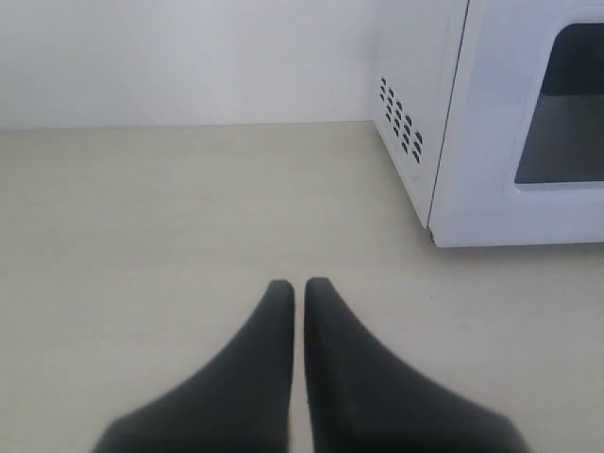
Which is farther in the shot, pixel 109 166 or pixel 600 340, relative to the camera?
pixel 109 166

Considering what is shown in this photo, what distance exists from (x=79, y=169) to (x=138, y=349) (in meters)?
0.312

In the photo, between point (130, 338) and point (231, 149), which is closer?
point (130, 338)

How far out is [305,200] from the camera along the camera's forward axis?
1.665 feet

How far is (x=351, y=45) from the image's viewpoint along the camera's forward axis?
611 millimetres

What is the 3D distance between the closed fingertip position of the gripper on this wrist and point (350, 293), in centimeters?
27.5

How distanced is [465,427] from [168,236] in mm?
429

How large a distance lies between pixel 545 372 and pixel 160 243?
335mm

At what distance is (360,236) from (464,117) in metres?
0.159

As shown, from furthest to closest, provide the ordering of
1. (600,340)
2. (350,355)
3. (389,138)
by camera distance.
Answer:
(389,138) → (600,340) → (350,355)

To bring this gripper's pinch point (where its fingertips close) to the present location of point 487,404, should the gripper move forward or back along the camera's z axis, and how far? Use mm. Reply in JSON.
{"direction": "forward", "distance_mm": 182}

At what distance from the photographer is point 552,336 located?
34.5 cm

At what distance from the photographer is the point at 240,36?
0.596 meters

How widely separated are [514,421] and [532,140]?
0.673 feet

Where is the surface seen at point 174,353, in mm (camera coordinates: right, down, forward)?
(-92, 107, 339)

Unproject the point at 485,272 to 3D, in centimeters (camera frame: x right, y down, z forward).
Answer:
(16.0, 5.8, 40.4)

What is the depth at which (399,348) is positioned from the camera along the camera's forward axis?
0.340m

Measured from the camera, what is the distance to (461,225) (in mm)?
390

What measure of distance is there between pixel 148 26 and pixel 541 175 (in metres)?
0.479

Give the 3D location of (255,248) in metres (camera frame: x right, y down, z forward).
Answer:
(-0.043, 0.041, 0.439)

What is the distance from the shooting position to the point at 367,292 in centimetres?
38.9

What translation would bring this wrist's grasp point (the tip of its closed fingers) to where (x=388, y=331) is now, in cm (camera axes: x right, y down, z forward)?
(6.5, 6.4, 23.3)

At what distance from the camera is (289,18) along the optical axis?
586 millimetres

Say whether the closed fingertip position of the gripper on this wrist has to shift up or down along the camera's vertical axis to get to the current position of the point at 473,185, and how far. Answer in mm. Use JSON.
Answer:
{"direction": "up", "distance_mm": 48}

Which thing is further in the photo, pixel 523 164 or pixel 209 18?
pixel 209 18

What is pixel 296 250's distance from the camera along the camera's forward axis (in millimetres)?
435

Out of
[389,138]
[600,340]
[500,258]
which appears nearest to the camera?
[600,340]
